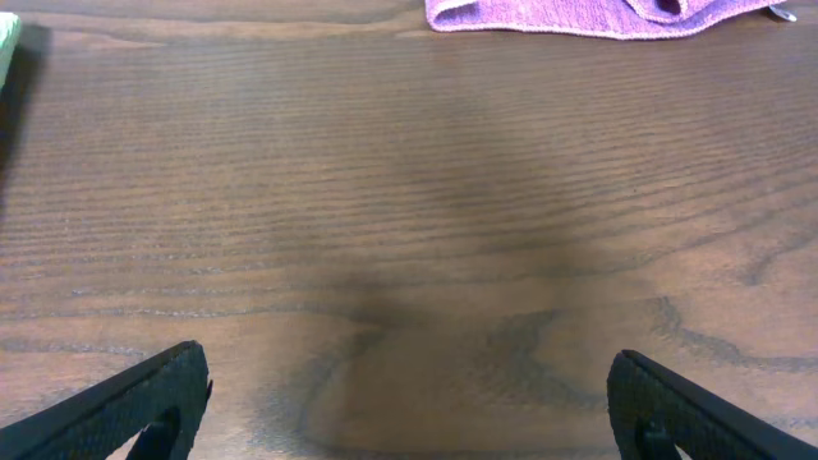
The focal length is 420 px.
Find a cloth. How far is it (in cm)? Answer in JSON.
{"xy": [623, 19], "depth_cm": 27.1}
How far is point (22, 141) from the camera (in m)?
0.207
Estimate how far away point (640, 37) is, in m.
0.270
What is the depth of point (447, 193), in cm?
20.9
